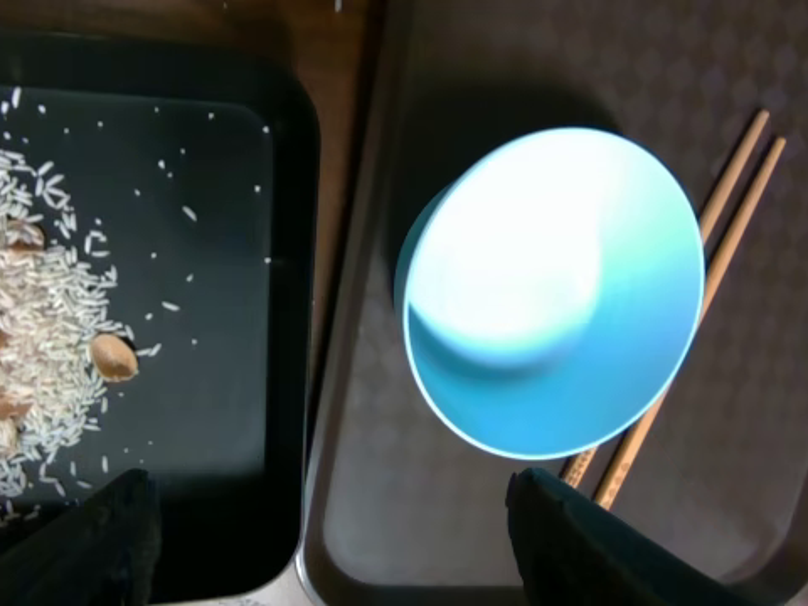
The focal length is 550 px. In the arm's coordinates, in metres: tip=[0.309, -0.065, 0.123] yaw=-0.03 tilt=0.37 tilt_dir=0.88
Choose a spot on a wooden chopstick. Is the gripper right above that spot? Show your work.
Wooden chopstick: pixel (728, 179)
Where the gripper would land: (253, 334)
Offset right in the image ≈ 0.218 m
Offset up in the image ≈ 0.067 m
Image right, in the arm's axes = (cos(yaw), sin(yaw)) = (cos(-0.03), sin(-0.03)) = (1.000, -0.030)
Image up, in the arm's axes = (-sin(yaw), cos(yaw)) = (0.030, 1.000)
Move = offset right × image right + offset up × image up = 0.218 × (1.000, -0.030) + 0.067 × (0.030, 1.000) = (0.220, 0.060) m
Goal = tip + move = (0.309, -0.065) + (0.220, 0.060) = (0.529, -0.005) m
Length of the move = √(0.220² + 0.060²) = 0.228 m
Lined up (within 0.02 m)? 0.228 ≥ 0.02, so no
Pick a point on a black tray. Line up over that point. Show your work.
Black tray: pixel (204, 419)
Where the gripper would land: (253, 334)
Offset right in the image ≈ -0.021 m
Offset up in the image ≈ -0.036 m
Image right, in the arm's axes = (cos(yaw), sin(yaw)) = (cos(-0.03), sin(-0.03)) = (1.000, -0.030)
Image up, in the arm's axes = (-sin(yaw), cos(yaw)) = (0.030, 1.000)
Move = offset right × image right + offset up × image up = -0.021 × (1.000, -0.030) + (-0.036) × (0.030, 1.000) = (-0.022, -0.035) m
Goal = tip + move = (0.309, -0.065) + (-0.022, -0.035) = (0.287, -0.100) m
Length of the move = √((-0.022)² + (-0.035)²) = 0.041 m
Lined up to begin with (within 0.02 m)? 0.041 ≥ 0.02, so no
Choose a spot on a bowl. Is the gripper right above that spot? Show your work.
Bowl: pixel (549, 276)
Where the gripper would land: (253, 334)
Offset right in the image ≈ 0.127 m
Offset up in the image ≈ 0.022 m
Image right, in the arm's axes = (cos(yaw), sin(yaw)) = (cos(-0.03), sin(-0.03)) = (1.000, -0.030)
Image up, in the arm's axes = (-sin(yaw), cos(yaw)) = (0.030, 1.000)
Move = offset right × image right + offset up × image up = 0.127 × (1.000, -0.030) + 0.022 × (0.030, 1.000) = (0.128, 0.018) m
Goal = tip + move = (0.309, -0.065) + (0.128, 0.018) = (0.437, -0.047) m
Length of the move = √(0.128² + 0.018²) = 0.129 m
Lined up (within 0.02 m)? 0.129 ≥ 0.02, so no
